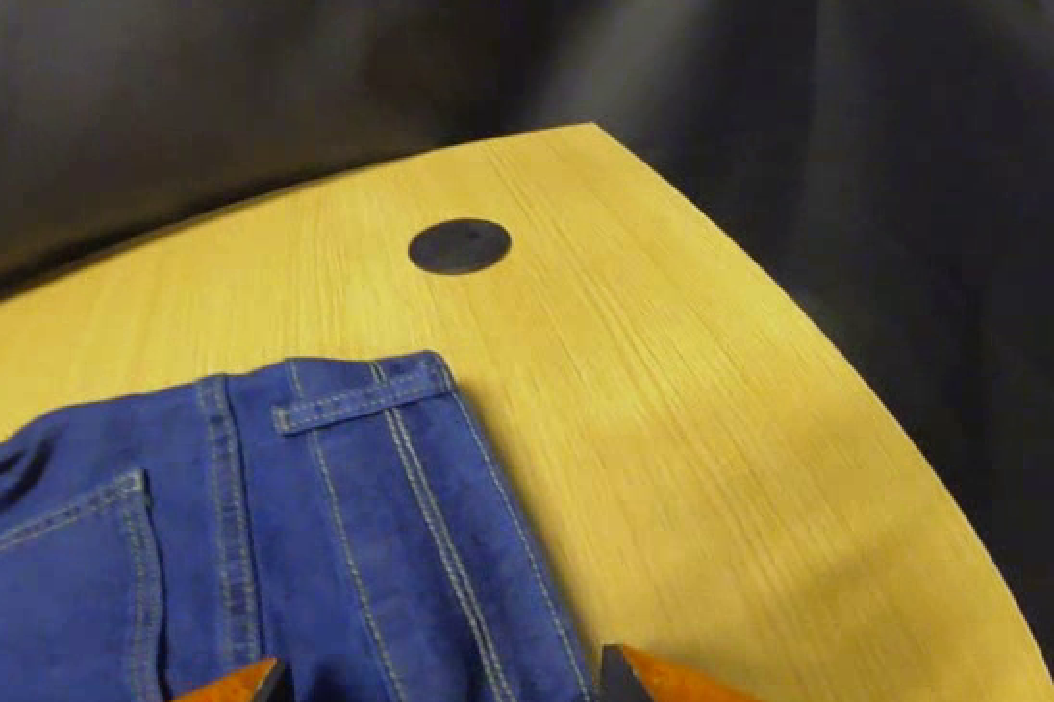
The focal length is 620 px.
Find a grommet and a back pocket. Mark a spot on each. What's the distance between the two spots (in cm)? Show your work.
Grommet: pixel (458, 247), depth ≈ 32.3 cm
Back pocket: pixel (54, 604), depth ≈ 19.1 cm
Gap across the image ≈ 24.2 cm
Depth gap = 32.3 − 19.1 = 13.2 cm
Straight-line distance = √(gap across the image² + depth gap²) = √(24.2² + 13.2²) = 27.6 cm
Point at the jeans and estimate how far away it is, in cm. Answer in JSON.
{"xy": [362, 527], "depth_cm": 19.9}
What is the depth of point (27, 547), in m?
0.211
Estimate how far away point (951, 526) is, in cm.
16.8
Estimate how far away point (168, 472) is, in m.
0.228
